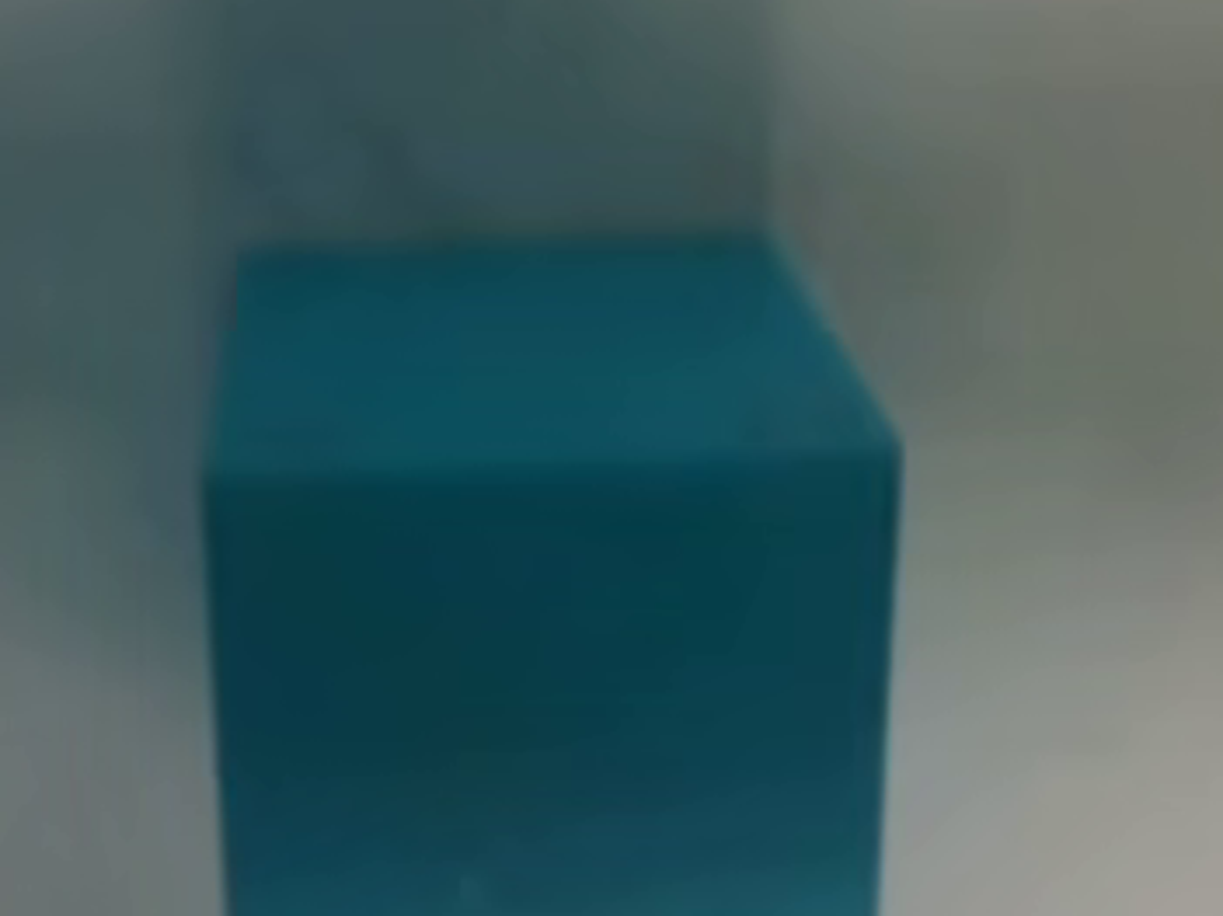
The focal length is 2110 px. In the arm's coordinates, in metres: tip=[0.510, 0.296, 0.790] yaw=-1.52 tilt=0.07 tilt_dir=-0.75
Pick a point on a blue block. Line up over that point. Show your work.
Blue block: at (555, 503)
Where the gripper would land: (532, 773)
Offset right in the picture: about 0.001 m
Offset up in the picture: about 0.018 m
Picture right, in the arm's axes = (cos(yaw), sin(yaw)) = (cos(-1.52), sin(-1.52)) = (0.051, -0.999)
Picture up, in the arm's axes = (-sin(yaw), cos(yaw)) = (0.999, 0.051)
Move = offset right * picture right + offset up * picture up = 0.001 * (0.051, -0.999) + 0.018 * (0.999, 0.051) = (0.018, 0.000) m
Goal = tip + move = (0.510, 0.296) + (0.018, 0.000) = (0.528, 0.296) m
Length of the move = sqrt(0.018^2 + 0.000^2) = 0.018 m
Lined up already (within 0.02 m)? 0.018 < 0.02, so yes
